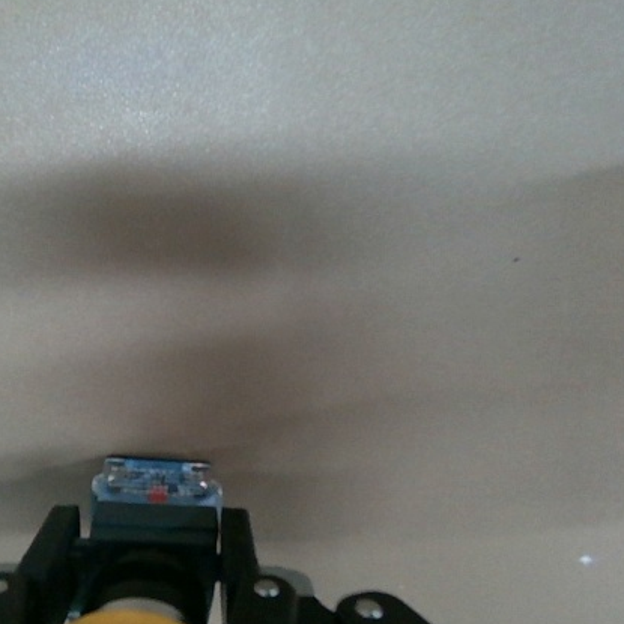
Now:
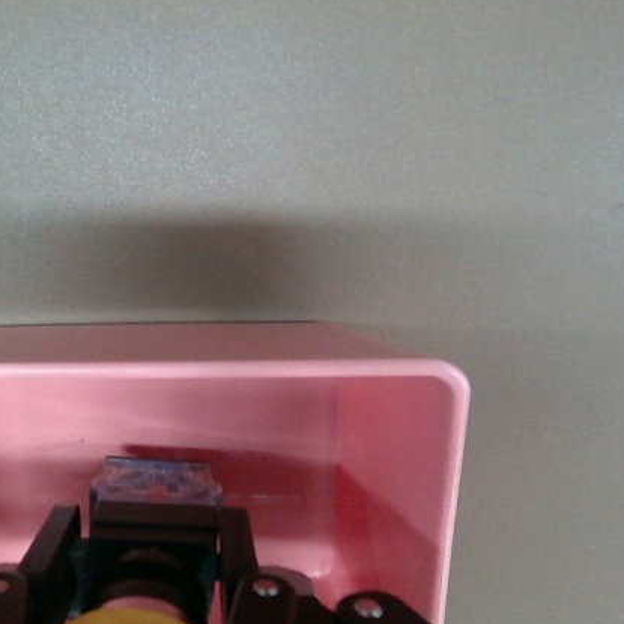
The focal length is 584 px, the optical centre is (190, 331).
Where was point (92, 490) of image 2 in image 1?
moved
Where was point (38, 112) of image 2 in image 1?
out of view
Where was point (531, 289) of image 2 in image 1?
out of view
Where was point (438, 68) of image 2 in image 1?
out of view
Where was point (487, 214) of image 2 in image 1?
out of view
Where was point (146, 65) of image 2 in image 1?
out of view
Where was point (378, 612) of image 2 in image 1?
on the gripper
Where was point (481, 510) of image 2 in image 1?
out of view
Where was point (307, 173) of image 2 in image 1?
out of view
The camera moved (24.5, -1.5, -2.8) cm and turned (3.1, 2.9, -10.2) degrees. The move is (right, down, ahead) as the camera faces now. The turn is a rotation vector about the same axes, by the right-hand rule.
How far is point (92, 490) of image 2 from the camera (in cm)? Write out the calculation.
Match in image 1: it moved, so can't triangulate
Depth by eye ≈ 16.5 cm
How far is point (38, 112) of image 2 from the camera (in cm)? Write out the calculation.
Match in image 1: out of view, so can't triangulate
Depth by eye ≈ 17.3 cm
